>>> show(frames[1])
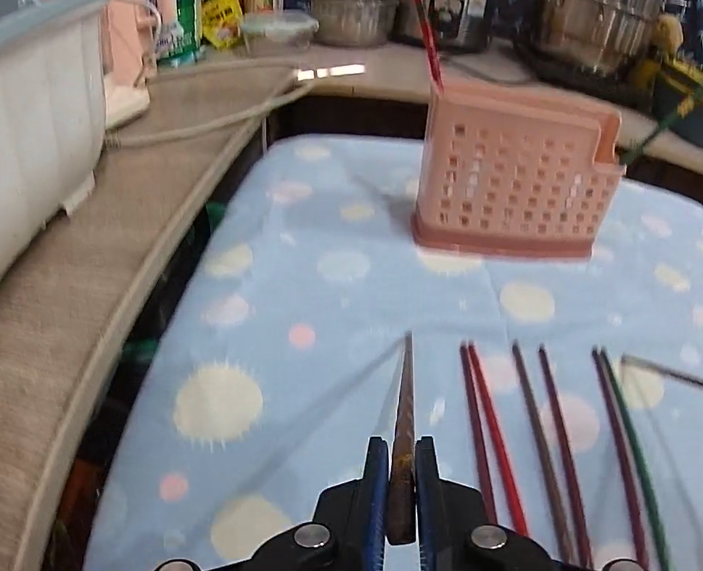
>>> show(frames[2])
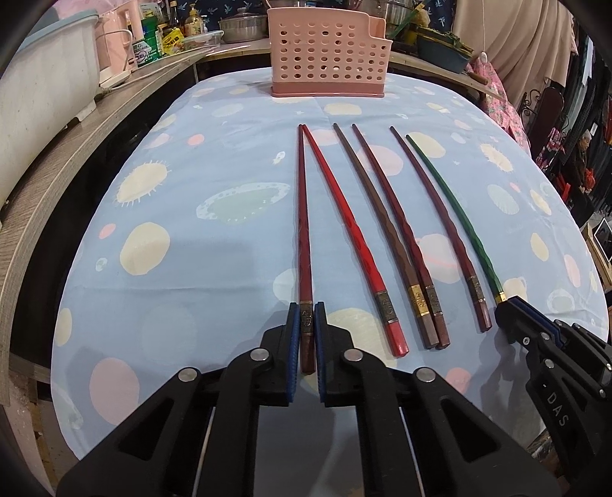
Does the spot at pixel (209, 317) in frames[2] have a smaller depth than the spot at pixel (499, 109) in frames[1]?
Yes
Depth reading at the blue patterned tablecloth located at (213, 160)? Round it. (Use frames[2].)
Approx. 20 centimetres
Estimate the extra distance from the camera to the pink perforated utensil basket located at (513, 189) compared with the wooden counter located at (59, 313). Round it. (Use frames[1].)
Approx. 11 centimetres
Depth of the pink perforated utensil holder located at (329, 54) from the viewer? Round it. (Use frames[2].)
Approx. 25 centimetres
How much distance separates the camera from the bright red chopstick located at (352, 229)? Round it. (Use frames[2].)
Approx. 16 centimetres
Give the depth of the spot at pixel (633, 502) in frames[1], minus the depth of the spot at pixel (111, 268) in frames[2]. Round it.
8 centimetres
